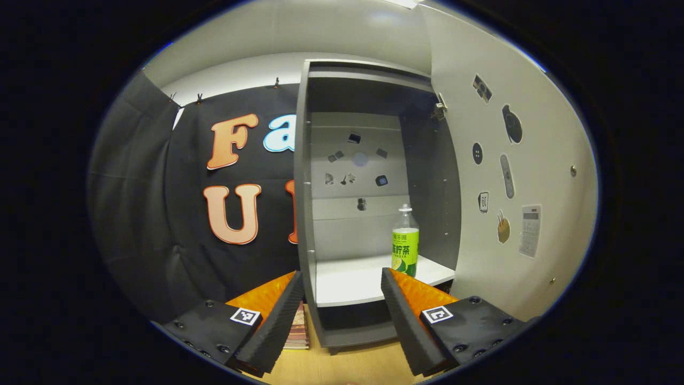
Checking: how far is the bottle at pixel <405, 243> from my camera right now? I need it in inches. Depth: 13 inches.
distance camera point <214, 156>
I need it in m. Maybe 0.69 meters.
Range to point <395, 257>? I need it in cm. That's 35 centimeters.
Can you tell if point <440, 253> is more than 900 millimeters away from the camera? no
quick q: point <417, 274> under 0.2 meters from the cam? no
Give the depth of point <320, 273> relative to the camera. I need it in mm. I'd say 436 millimeters.
